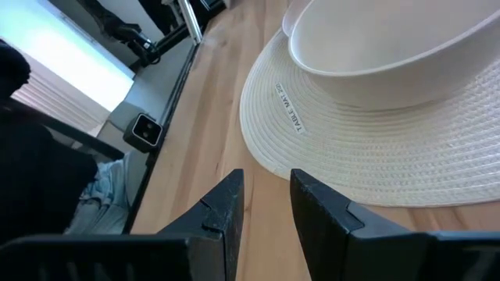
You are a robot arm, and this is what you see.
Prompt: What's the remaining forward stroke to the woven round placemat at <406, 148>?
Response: 68 mm

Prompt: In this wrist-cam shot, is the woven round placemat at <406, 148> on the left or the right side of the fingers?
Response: Right

